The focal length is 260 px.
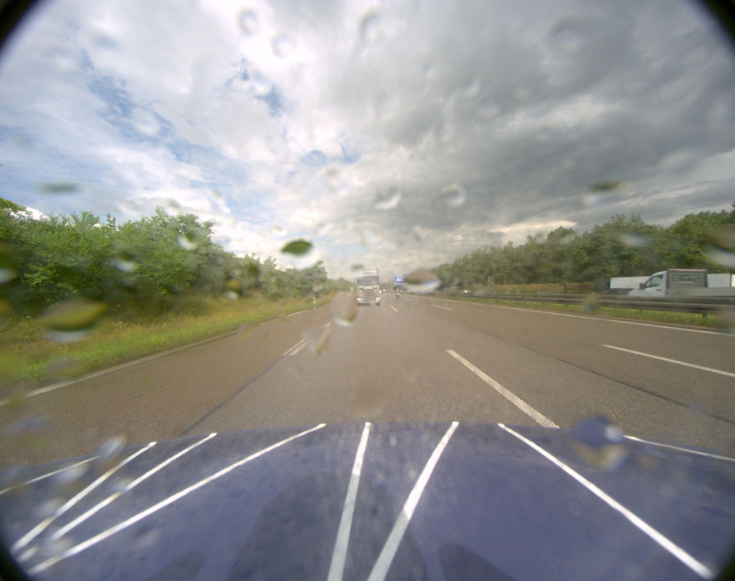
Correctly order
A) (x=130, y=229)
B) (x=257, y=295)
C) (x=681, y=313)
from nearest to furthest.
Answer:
1. (x=681, y=313)
2. (x=130, y=229)
3. (x=257, y=295)

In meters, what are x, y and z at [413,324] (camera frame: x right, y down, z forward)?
(2.06, 1.44, 11.86)

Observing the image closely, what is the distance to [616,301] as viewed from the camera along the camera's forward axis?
1167 centimetres

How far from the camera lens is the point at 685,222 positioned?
42.3 metres

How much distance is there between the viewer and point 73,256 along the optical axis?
1013cm

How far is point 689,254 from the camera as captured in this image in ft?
132

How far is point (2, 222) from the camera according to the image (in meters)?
9.15

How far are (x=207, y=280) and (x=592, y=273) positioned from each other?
67.3m

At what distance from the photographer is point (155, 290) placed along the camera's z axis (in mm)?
14682

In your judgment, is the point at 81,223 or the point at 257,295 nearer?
the point at 81,223

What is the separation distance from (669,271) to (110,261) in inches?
2775

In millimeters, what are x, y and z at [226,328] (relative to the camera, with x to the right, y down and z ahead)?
(-6349, 1546, 11465)

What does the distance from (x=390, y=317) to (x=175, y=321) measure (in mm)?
12899

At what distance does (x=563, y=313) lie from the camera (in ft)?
46.3

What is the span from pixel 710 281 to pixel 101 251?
27.3 metres

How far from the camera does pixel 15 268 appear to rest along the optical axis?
11.0 m

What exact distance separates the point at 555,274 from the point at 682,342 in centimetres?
6456

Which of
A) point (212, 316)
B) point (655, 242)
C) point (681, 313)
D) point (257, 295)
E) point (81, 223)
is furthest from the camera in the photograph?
point (655, 242)

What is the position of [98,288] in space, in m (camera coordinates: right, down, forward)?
(-12.28, -0.24, 11.73)

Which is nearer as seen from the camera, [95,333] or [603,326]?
[603,326]

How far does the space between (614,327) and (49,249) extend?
20982 mm

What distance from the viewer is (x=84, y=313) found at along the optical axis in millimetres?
12035

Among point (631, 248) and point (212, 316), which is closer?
point (212, 316)
